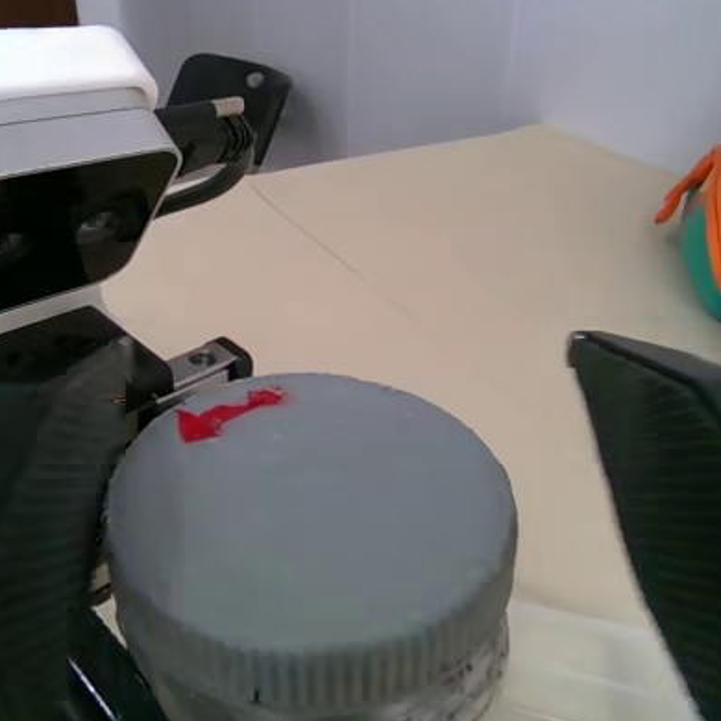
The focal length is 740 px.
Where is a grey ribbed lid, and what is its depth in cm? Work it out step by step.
Position in the image: (313, 557)
Edges: (109, 542), (514, 542)
Size in the image = 514 - 109 = 405 px
True size ≈ 4.6 cm
Depth = focal length · true size / size in the image = 740 · 4.6 / 405 = 8.4 cm
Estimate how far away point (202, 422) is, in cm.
10.1
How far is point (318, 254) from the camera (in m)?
0.58
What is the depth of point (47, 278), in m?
0.14
